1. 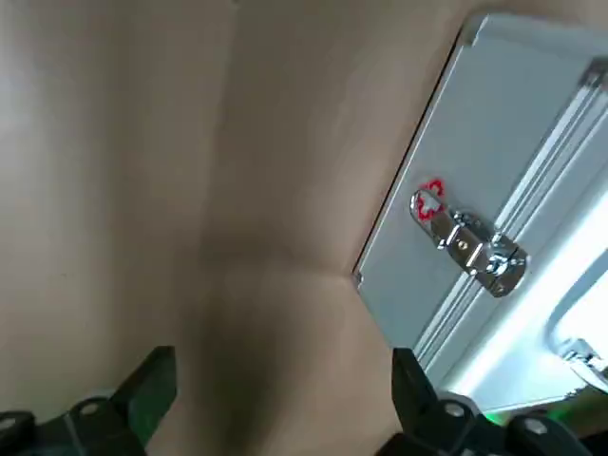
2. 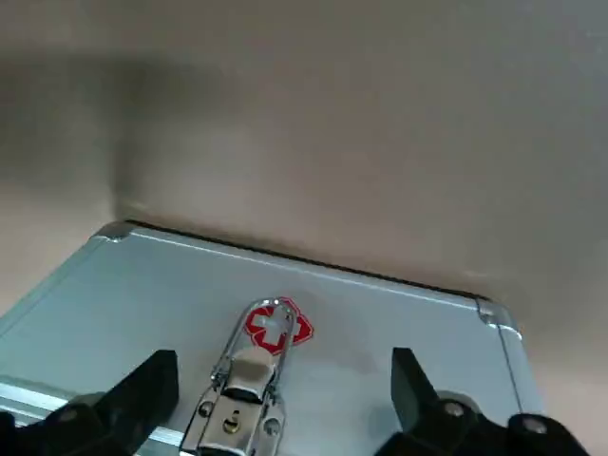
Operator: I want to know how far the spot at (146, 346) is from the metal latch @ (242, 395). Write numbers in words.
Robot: Two inches.
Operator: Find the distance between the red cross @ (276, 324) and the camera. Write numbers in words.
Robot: Seven inches.
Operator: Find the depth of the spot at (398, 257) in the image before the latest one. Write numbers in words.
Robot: Twelve inches.
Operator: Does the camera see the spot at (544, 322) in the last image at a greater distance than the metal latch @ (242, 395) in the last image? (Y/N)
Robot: Y.
